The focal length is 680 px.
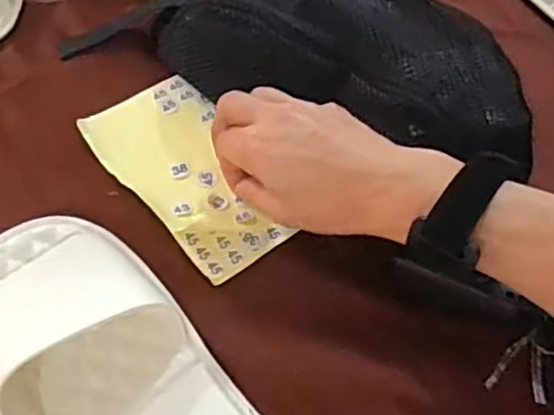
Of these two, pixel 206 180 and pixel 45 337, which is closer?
pixel 45 337

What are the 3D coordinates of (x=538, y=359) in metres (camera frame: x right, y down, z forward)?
(0.142, 0.082, 0.366)

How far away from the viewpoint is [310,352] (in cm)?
37.6

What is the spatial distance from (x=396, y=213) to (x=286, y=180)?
64mm

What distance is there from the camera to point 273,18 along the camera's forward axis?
1.482ft

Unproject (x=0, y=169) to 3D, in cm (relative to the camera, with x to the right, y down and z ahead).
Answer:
(-18.5, -2.6, 47.0)

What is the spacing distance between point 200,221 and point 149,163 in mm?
62

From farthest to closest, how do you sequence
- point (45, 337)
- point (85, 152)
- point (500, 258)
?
1. point (85, 152)
2. point (45, 337)
3. point (500, 258)

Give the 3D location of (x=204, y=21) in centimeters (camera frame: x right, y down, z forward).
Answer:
(-5.0, -13.1, 47.2)

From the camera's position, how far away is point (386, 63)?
0.43 meters

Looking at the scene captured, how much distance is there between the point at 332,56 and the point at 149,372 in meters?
0.22

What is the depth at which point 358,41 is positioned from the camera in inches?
17.34

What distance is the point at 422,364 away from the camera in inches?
14.42

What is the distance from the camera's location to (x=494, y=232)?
0.31 m

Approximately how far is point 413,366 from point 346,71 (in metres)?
0.19

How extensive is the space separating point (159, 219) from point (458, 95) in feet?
0.66

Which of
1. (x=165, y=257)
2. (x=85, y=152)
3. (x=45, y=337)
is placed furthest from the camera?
(x=85, y=152)

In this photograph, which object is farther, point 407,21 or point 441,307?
point 407,21

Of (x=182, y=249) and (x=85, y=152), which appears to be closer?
(x=182, y=249)

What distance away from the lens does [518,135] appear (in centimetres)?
40.2

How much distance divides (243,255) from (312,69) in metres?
0.13

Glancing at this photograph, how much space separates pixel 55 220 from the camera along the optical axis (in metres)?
0.43

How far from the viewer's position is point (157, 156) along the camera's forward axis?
1.532ft
